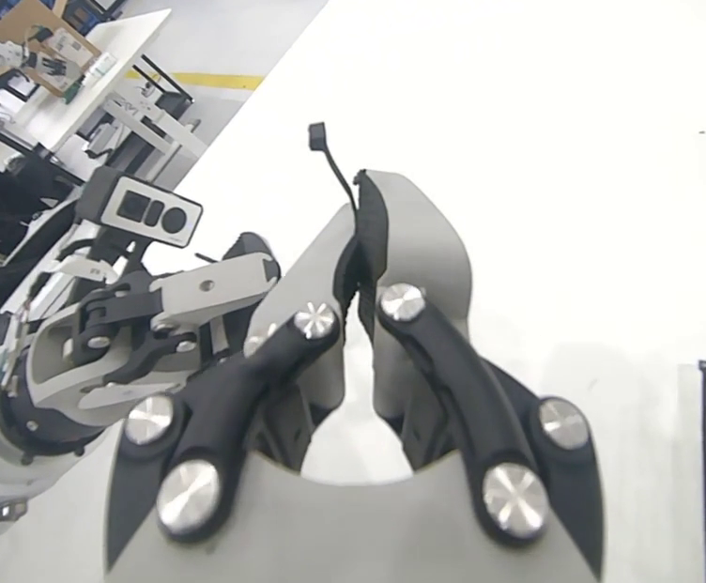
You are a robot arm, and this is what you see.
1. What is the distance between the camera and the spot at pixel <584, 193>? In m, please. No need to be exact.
The spot at pixel <584, 193> sits about 0.28 m away.
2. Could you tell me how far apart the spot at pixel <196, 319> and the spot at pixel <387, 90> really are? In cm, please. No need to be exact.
~36 cm
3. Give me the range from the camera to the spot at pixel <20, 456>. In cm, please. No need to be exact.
24 cm.
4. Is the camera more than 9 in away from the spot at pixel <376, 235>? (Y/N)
N
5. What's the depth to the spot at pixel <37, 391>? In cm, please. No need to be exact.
Somewhere near 21 cm.
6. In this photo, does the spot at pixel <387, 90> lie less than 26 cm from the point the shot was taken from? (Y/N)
N
